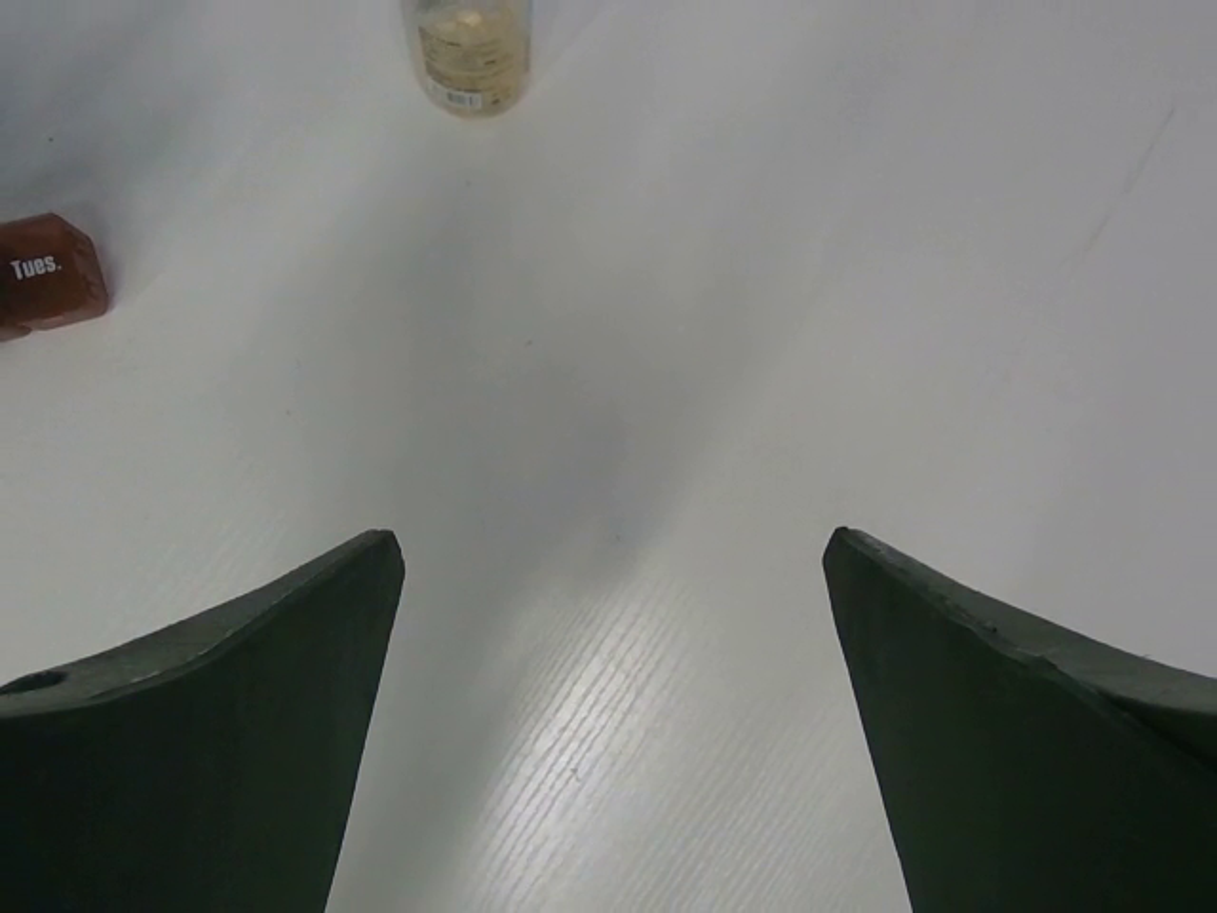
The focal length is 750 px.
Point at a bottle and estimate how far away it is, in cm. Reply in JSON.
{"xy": [470, 46], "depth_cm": 27.6}
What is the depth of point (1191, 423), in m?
0.36
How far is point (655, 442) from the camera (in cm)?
32.5
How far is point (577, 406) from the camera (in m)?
0.32
